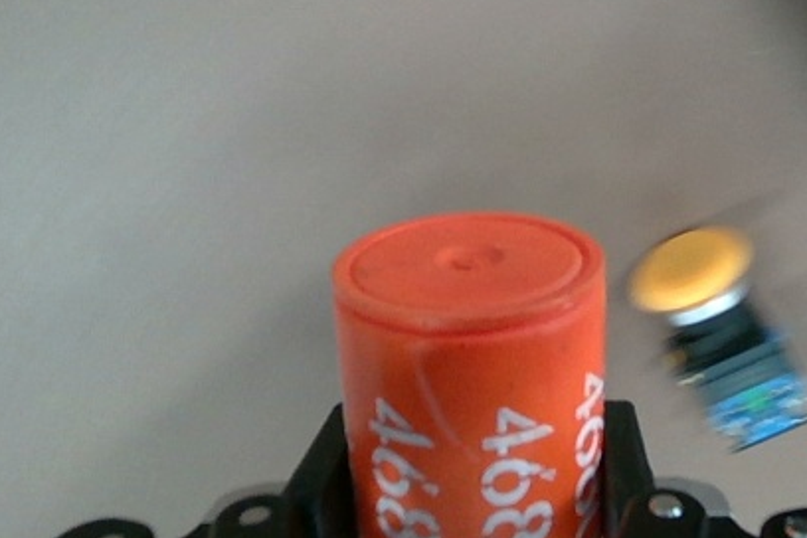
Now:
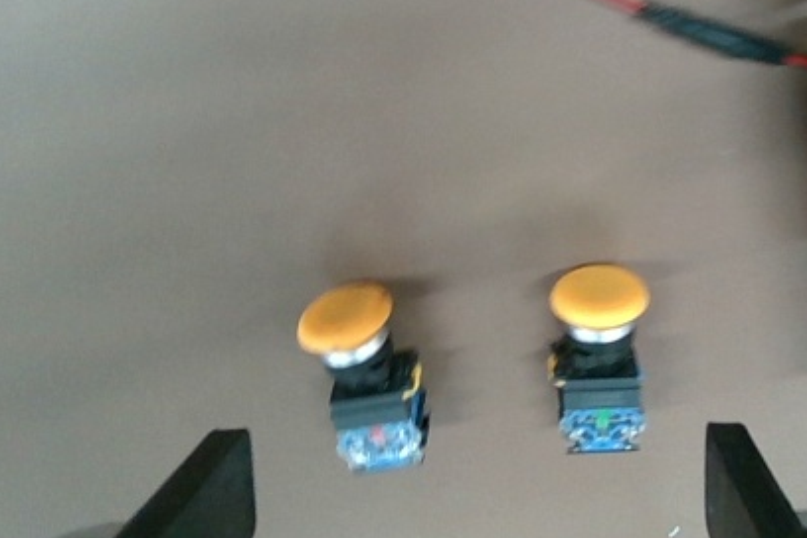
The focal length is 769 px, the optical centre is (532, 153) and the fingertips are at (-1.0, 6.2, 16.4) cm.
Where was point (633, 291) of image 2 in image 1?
[722, 248]
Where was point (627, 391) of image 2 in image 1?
[765, 361]
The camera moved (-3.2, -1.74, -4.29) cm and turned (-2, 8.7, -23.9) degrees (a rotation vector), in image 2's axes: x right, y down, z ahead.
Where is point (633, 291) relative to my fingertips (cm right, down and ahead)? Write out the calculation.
In image 1: (722, 248)
Lens distortion: small
Without the rotation = (722, 248) rotated by (2, -8.7, 23.9) degrees = (557, 263)
Disparity in x = 557 - 633 = -76 px
Pixels from centre = 557 - 532 = 25 px
Depth = (focal length * move right - pixels from centre * move ahead) / disparity = (769 * (-3.2) - 25 * (-4.29)) / (-76) = (-2460.8 - (-107.25)) / (-76) = -2353.55 / (-76) = 31.0 cm
Right of the camera = (x - centre x) * depth / focal length = (633 - 532) * 31.0 / 769 = 4.1 cm
Down from the camera = (y - centre y) * depth / focal length = (291 - 153) * 31.0 / 769 = 5.6 cm
From the fingertips = (right, down, depth) - fingertips = (4.1, 5.6, 31.0) - (-1.0, 6.2, 16.4) = (5.1, -0.6, 14.6) cm
Would the fingertips close on that exact spot? no
